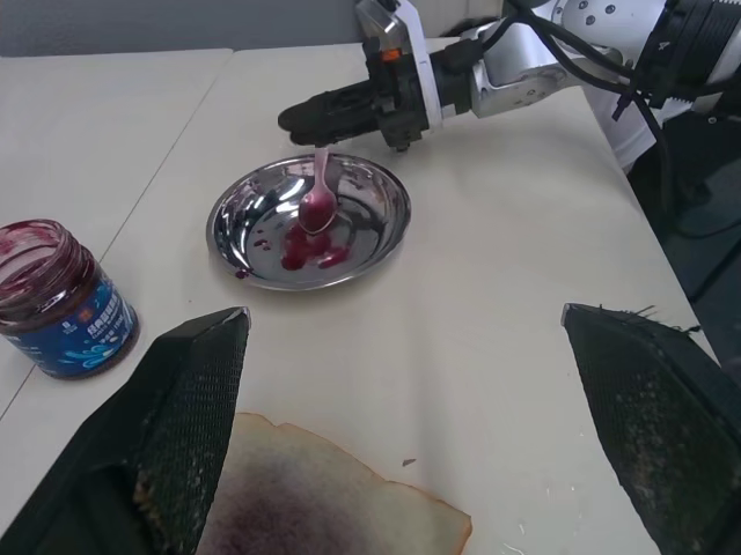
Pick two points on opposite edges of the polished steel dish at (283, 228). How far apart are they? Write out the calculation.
True size ≈ 13.6 cm
Edges: (210, 247), (408, 197)
Size in the image = sqrt((408 - 210)^2 + (247 - 197)^2) = 204 px
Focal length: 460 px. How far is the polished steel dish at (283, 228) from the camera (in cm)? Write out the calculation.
Distance = focal length * true size / size in the image = 460 * 13.6 / 204 = 30.7 cm
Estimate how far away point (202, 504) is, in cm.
7.4
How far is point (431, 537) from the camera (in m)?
0.186
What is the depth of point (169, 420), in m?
0.063
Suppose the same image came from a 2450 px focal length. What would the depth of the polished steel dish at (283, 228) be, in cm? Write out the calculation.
Distance = focal length * true size / size in the image = 2450 * 13.6 / 204 = 163.3 cm
